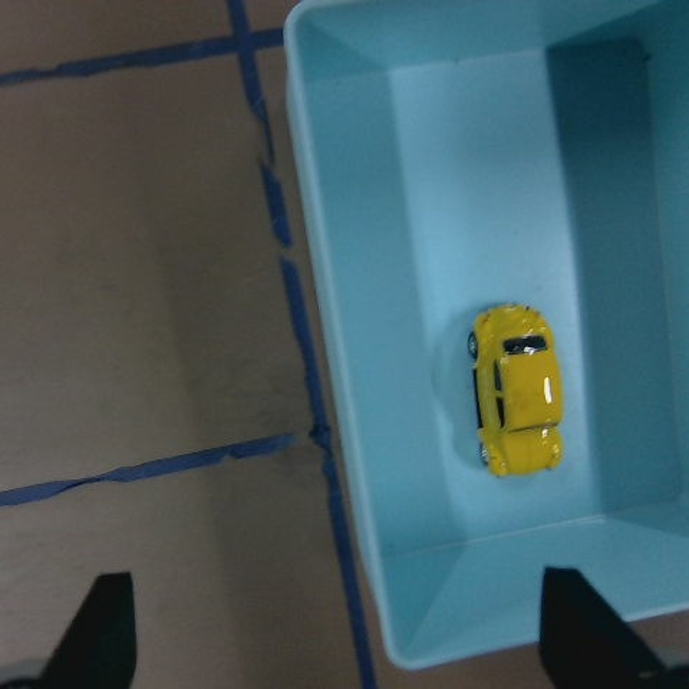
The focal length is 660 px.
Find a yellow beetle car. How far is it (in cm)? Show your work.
Pixel: (513, 343)
Endpoints: (508, 304), (526, 472)
Apparent span = √((526 − 508)² + (472 − 304)²) = 169 px
Actual span ≈ 10.3 cm
Depth = focal length × actual span / apparent span = 660 × 10.3 / 169 = 40.2 cm
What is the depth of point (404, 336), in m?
0.41
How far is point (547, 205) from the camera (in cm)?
40.9
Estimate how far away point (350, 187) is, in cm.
39.6
